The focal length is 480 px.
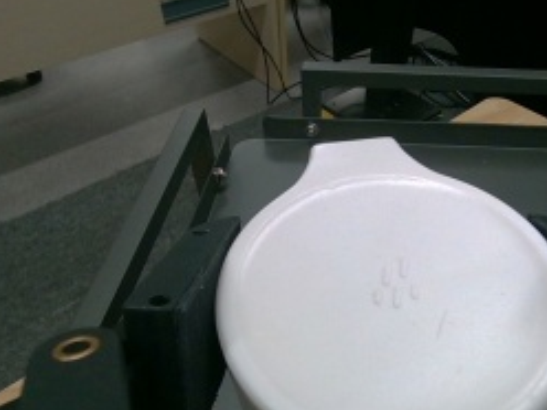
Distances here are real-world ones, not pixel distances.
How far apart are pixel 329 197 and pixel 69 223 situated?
152.9 centimetres

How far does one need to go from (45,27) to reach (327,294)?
1437 mm

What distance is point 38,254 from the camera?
1.413m

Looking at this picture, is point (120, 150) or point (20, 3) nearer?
point (20, 3)

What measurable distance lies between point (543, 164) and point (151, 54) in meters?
2.193

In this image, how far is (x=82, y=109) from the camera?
1952mm

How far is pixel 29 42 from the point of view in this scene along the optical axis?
4.296 ft

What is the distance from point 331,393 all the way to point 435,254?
0.098 ft

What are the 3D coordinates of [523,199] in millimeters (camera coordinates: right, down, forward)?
(165, -4, 297)

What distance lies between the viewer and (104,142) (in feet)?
5.858

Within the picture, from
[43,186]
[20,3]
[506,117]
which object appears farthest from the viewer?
[43,186]

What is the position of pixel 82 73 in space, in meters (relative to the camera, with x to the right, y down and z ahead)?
(-0.800, -0.556, 2.155)

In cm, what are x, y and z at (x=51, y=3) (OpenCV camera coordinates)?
(-54.7, -50.3, 127.9)

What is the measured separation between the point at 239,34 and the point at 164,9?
60.7cm

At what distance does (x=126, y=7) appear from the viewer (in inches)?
54.01

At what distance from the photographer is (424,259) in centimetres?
8.0

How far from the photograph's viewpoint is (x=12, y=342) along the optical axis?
3.976 feet

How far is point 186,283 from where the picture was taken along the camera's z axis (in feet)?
0.254

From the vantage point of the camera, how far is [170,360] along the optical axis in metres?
0.072

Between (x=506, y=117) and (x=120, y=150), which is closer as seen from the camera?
(x=506, y=117)

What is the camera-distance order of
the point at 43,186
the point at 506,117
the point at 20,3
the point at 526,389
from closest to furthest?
1. the point at 526,389
2. the point at 506,117
3. the point at 20,3
4. the point at 43,186

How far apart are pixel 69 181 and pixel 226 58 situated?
92.3 centimetres

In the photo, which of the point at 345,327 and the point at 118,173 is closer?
the point at 345,327
